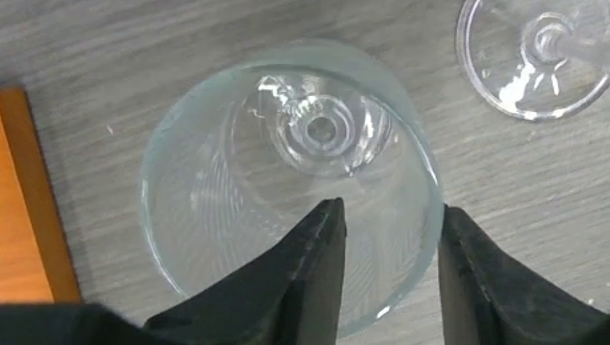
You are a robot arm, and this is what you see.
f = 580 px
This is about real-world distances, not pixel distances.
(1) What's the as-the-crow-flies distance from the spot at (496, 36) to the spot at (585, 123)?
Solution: About 5.4 centimetres.
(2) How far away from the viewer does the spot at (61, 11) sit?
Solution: About 23.7 centimetres.
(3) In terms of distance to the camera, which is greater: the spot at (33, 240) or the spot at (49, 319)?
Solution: The spot at (33, 240).
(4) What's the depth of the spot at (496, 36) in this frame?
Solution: About 21.9 centimetres.
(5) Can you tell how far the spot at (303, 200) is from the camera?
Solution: About 24.8 centimetres.
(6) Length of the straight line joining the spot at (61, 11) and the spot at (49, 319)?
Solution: About 22.6 centimetres.
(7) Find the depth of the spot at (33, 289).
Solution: About 25.3 centimetres.
